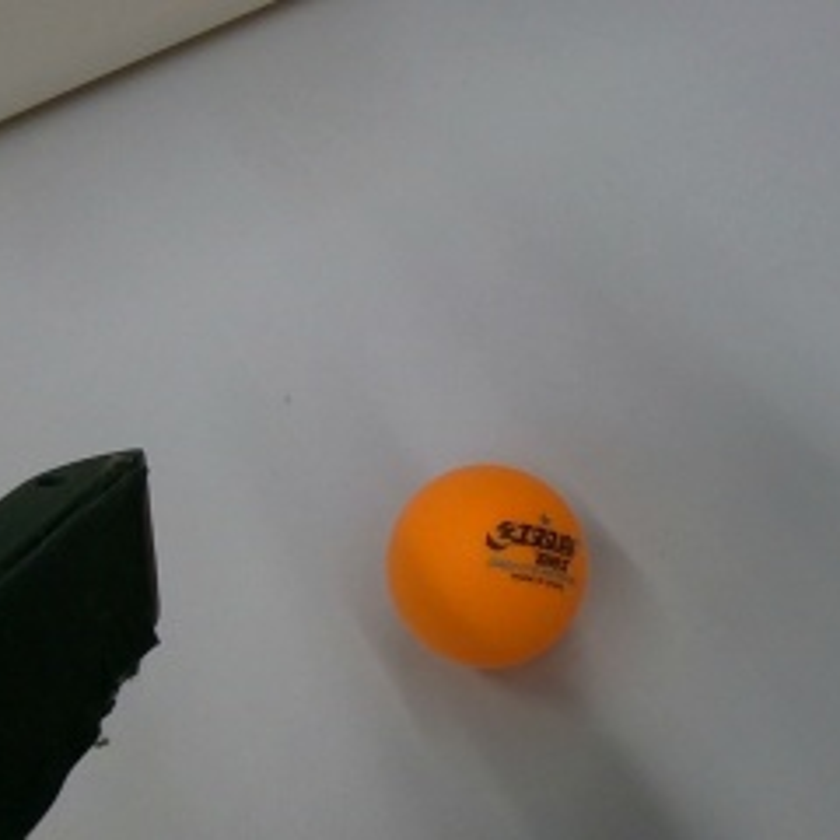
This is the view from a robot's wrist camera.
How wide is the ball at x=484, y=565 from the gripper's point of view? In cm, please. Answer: around 3.8 centimetres
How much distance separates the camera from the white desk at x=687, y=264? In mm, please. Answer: around 214 millimetres
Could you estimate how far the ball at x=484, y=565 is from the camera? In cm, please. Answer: around 13.6 centimetres
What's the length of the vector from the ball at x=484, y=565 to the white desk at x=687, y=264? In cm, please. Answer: around 12.2 centimetres
